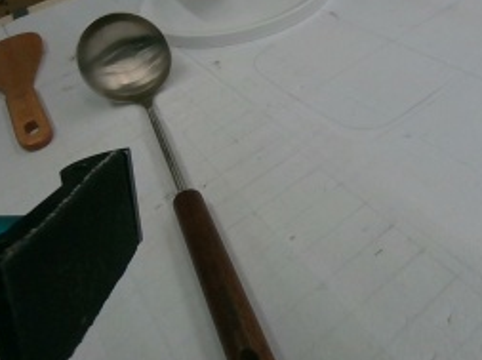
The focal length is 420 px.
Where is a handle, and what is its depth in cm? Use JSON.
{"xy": [246, 347], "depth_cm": 16.2}
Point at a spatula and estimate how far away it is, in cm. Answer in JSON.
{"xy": [2, 65], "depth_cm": 40.5}
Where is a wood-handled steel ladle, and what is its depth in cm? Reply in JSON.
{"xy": [122, 48], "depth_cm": 32.2}
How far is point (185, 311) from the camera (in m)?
0.20
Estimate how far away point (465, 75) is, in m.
0.29
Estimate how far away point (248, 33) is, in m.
0.37
